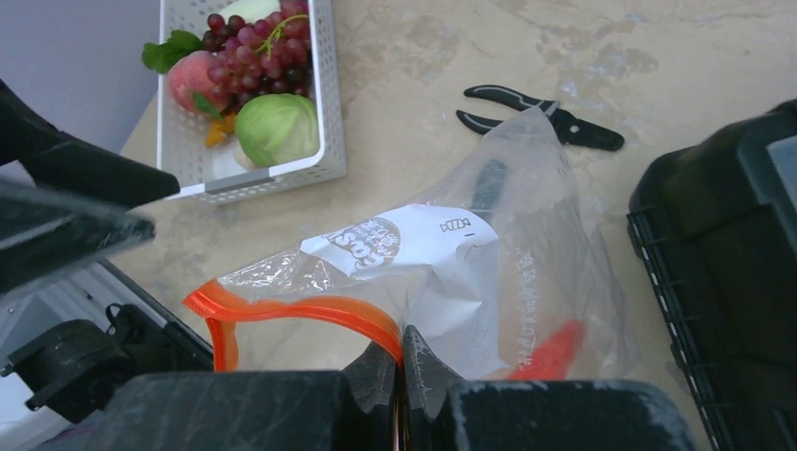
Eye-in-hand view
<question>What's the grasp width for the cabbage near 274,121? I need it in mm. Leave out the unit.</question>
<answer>87</answer>
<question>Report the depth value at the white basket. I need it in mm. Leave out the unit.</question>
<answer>436</answer>
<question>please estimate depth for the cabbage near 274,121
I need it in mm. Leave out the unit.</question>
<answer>415</answer>
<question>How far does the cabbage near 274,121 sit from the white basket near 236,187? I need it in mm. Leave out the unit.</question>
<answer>83</answer>
